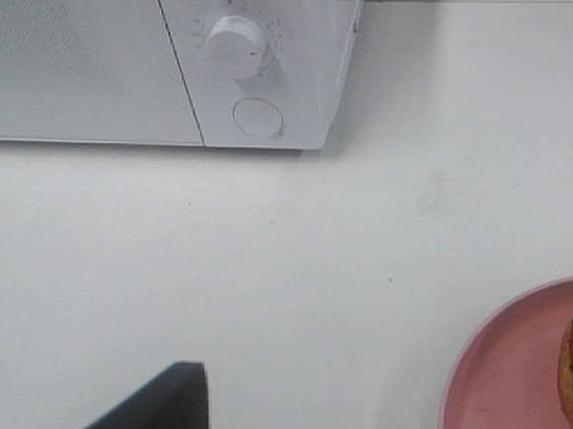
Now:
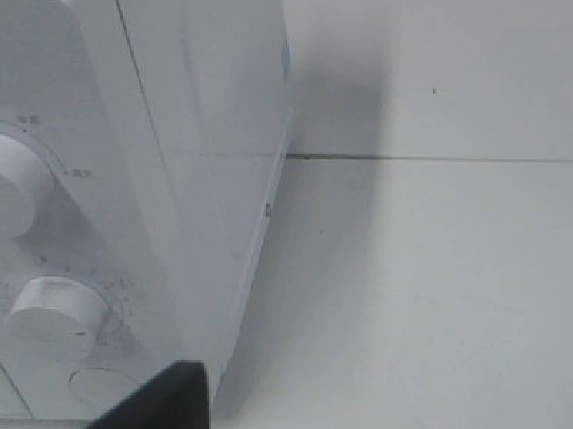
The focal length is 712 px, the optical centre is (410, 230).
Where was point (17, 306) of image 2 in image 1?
[213, 32]
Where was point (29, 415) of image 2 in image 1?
[201, 142]
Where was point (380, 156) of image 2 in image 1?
[440, 0]
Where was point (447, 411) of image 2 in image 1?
[491, 154]
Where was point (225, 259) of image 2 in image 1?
[332, 39]
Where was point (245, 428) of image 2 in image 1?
[346, 161]
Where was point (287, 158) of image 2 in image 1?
[366, 0]
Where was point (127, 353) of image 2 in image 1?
[275, 85]
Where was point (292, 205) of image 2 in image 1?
[372, 31]
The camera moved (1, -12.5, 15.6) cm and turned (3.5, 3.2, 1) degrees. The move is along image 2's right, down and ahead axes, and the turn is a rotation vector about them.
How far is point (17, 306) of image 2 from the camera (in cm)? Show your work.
Match in image 1: (213, 32)
Lens distortion: small
With the camera's turn undone = (213, 32) rotated by (-3.5, -3.2, -1) degrees = (170, 79)
Disparity in y = 79 − 306 = -227 px
Pixels from centre = 79 − 230 = -151 px
Depth = (focal length × move down − pixels from centre × move ahead) ÷ disparity = (712 × (-12.5) − (-151) × 15.6) ÷ (-227) = (-8900 − (-2355.6)) ÷ (-227) = -6544.4 ÷ (-227) = 28.8 cm
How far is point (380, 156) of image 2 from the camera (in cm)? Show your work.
Match in image 1: (440, 0)
Lens distortion: small
With the camera's turn undone = (440, 0) rotated by (-3.5, -3.2, -1) degrees = (396, 47)
Disparity in y = 47 − 156 = -109 px
Pixels from centre = 47 − 230 = -183 px
Depth = (focal length × move down − pixels from centre × move ahead) ÷ disparity = (712 × (-12.5) − (-183) × 15.6) ÷ (-109) = (-8900 − (-2854.8)) ÷ (-109) = -6045.2 ÷ (-109) = 55.5 cm
